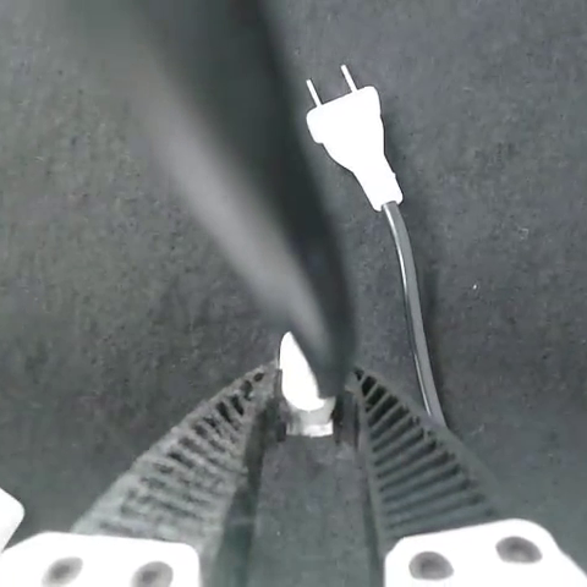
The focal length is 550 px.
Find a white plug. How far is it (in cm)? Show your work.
Pixel: (346, 125)
Opposite edges: (324, 146), (383, 132)
Apparent size = √((383 - 324)² + (146 - 132)²) = 61 px
Physical size ≈ 2.0 cm
Distance from the camera = focal length · physical size / apparent size = 550 · 2.0 / 61 = 18.0 cm
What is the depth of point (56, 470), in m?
0.185
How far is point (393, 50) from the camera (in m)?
0.183
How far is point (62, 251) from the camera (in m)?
0.189
